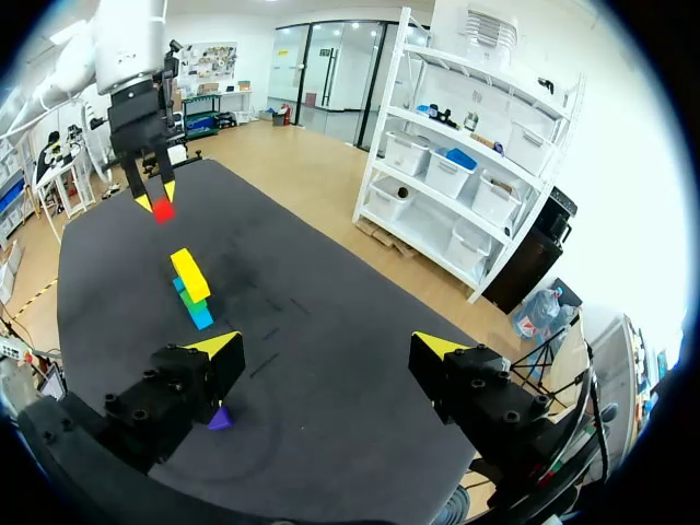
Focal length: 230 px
[request] Along the viewing direction, how far away is the point at (363, 233) in m? Digits only.
[reply] 1.79
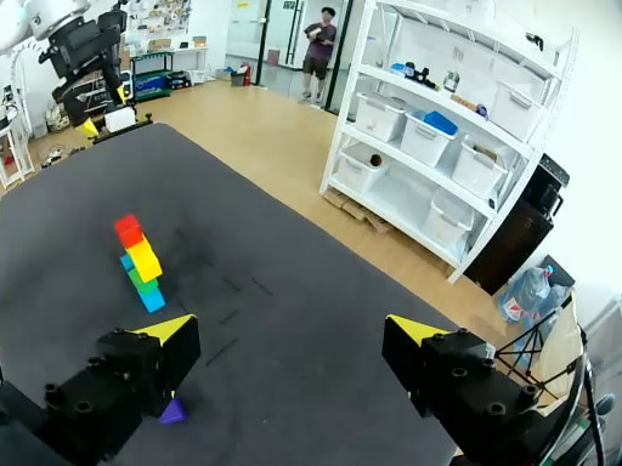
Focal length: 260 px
[request] Along the viewing direction, how far away is the point at (261, 16) in m? Digits only.
[reply] 2.92
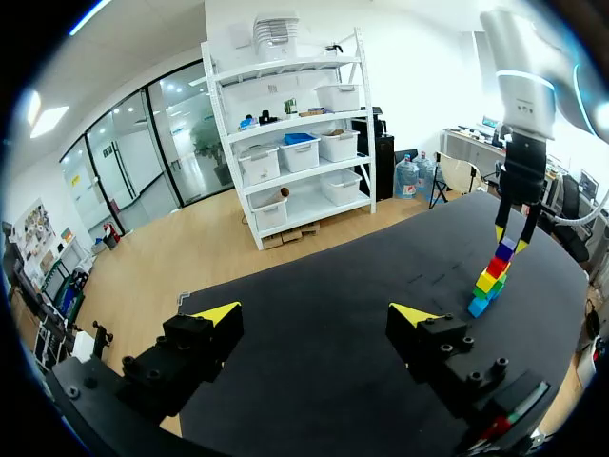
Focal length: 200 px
[request] Along the viewing direction, how far away is the point at (317, 312) in m? Digits only.
[reply] 0.36
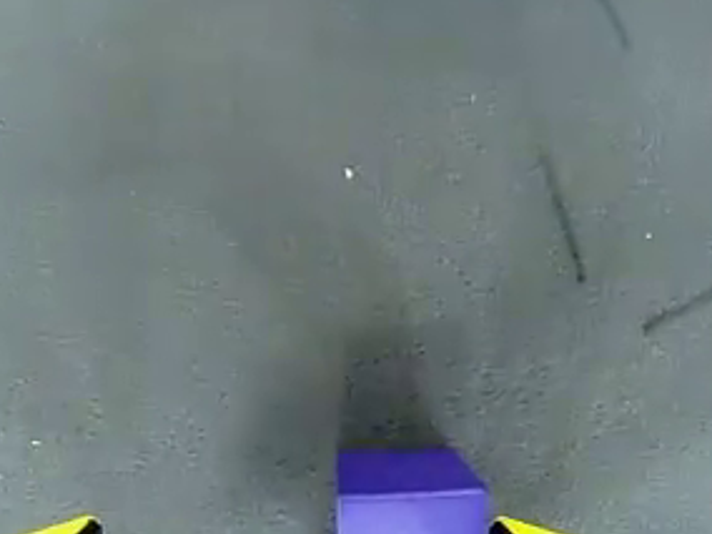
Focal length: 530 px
[request] Along the viewing direction, how far away is the point at (625, 399) in m? Digits only.
[reply] 0.13
